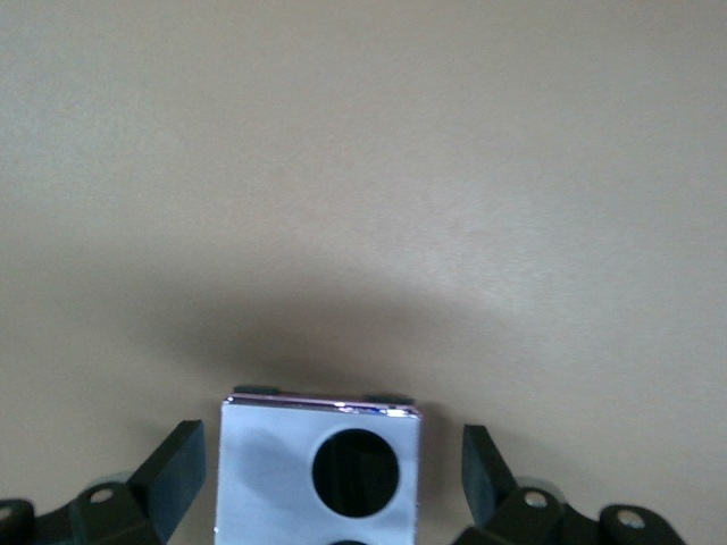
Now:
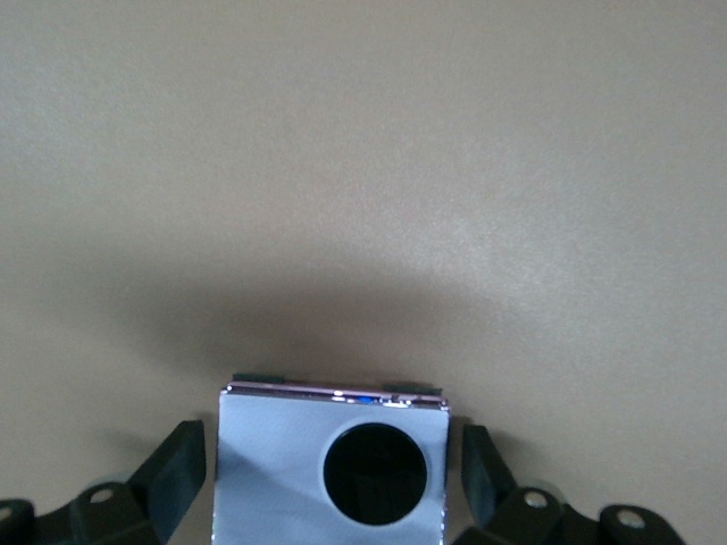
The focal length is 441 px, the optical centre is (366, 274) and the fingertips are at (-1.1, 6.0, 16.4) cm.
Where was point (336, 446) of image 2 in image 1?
[322, 449]
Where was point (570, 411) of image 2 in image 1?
[555, 413]
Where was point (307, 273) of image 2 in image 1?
[301, 282]
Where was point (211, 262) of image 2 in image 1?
[212, 273]
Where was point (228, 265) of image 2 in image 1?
[228, 275]
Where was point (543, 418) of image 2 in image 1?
[529, 419]
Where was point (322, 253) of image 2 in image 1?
[314, 264]
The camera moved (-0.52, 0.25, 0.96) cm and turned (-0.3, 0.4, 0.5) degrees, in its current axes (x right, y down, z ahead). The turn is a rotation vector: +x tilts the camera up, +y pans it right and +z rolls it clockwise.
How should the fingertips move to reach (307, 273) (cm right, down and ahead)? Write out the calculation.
In image 1: (301, 282)
Lens distortion: small
Corrected for the turn = (301, 282) rotated by (0.3, -0.4, -0.5) degrees = (298, 280)
Shift in x = 298 - 307 = -9 px, too small to triangulate
Depth ≈ 15.5 cm
Right of the camera = (x - centre x) * depth / focal length = (307 - 366) * 15.5 / 441 = -2.1 cm
Down from the camera = (y - centre y) * depth / focal length = (273 - 274) * 15.5 / 441 = 0.0 cm
Offset = (right, down, depth) - fingertips = (-2.1, 0.0, 15.5) - (-1.1, 6.0, 16.4) = (-1.0, -6.0, -0.9) cm
Between the fingers? no
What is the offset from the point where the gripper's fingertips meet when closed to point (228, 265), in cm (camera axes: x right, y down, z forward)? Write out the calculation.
In image 1: (228, 275)
Lens distortion: small
Corrected for the turn = (228, 275) rotated by (0.3, -0.4, -0.5) degrees = (225, 274)
Shift in y = 274 - 265 = 9 px, too small to triangulate
Depth ≈ 15.6 cm
Right of the camera = (x - centre x) * depth / focal length = (228 - 366) * 15.6 / 441 = -4.9 cm
Down from the camera = (y - centre y) * depth / focal length = (265 - 274) * 15.6 / 441 = -0.3 cm
Offset = (right, down, depth) - fingertips = (-4.9, -0.3, 15.6) - (-1.1, 6.0, 16.4) = (-3.8, -6.3, -0.8) cm
Between the fingers? no
